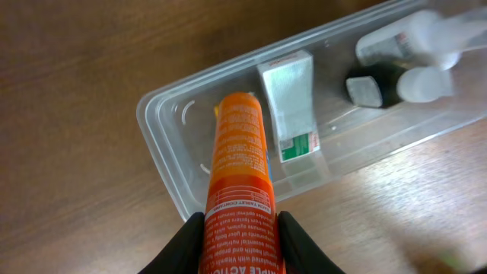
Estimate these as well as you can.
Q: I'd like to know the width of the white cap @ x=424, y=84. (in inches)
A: 1.2 in
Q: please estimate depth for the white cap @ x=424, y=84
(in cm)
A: 20.9 cm
